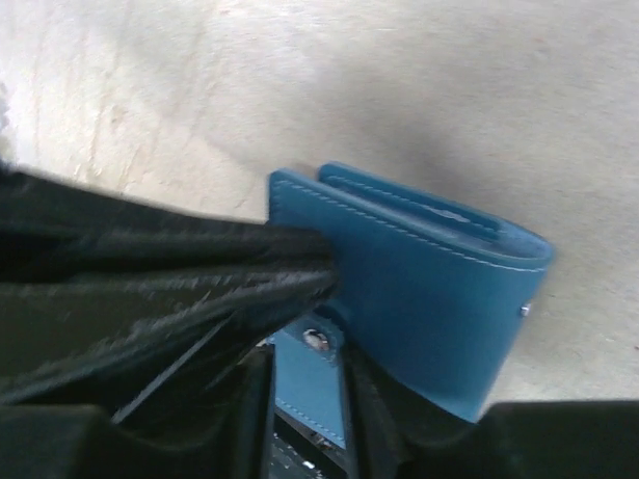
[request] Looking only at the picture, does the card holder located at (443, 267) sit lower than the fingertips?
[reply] no
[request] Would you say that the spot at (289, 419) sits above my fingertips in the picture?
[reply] no
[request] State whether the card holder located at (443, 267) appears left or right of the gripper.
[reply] right
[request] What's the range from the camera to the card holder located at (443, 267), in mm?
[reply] 115 mm
